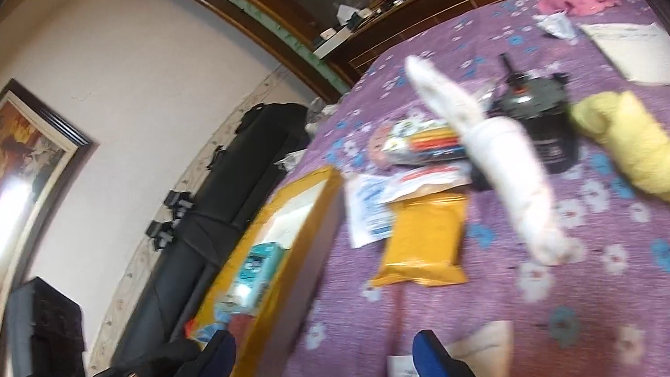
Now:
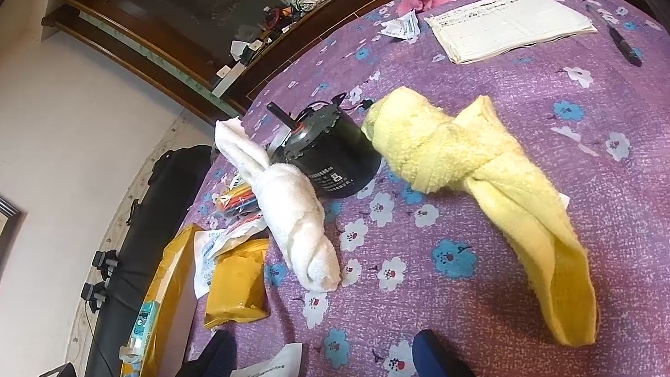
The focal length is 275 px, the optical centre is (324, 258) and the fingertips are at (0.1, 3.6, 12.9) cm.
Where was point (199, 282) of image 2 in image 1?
[359, 228]
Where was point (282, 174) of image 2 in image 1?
[516, 130]
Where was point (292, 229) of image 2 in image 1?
[535, 190]
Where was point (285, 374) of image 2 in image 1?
[503, 353]
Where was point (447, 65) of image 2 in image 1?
[620, 79]
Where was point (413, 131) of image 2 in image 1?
[649, 135]
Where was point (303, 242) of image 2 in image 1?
[543, 207]
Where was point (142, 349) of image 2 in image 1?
[252, 299]
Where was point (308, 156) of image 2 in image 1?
[535, 121]
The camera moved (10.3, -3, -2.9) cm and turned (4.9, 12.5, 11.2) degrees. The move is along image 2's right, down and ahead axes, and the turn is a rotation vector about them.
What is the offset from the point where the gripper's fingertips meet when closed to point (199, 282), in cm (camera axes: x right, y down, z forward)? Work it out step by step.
In image 1: (359, 228)
Lens distortion: too large to triangulate
Depth by eye ~ 26.0 cm
Right of the camera ~ -12.8 cm
Down from the camera ~ 2.4 cm
From the fingertips = (right, down, depth) - fingertips = (-12.8, 2.4, 26.0) - (0.1, 3.6, 12.9) = (-12.9, -1.2, 13.1) cm
Between the fingers? no
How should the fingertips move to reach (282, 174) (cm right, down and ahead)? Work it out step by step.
In image 1: (516, 130)
Lens distortion: too large to triangulate
Depth by eye ~ 19.0 cm
Right of the camera ~ -3.0 cm
Down from the camera ~ -6.0 cm
From the fingertips = (right, down, depth) - fingertips = (-3.0, -6.0, 19.0) - (0.1, 3.6, 12.9) = (-3.1, -9.6, 6.1) cm
Between the fingers? no
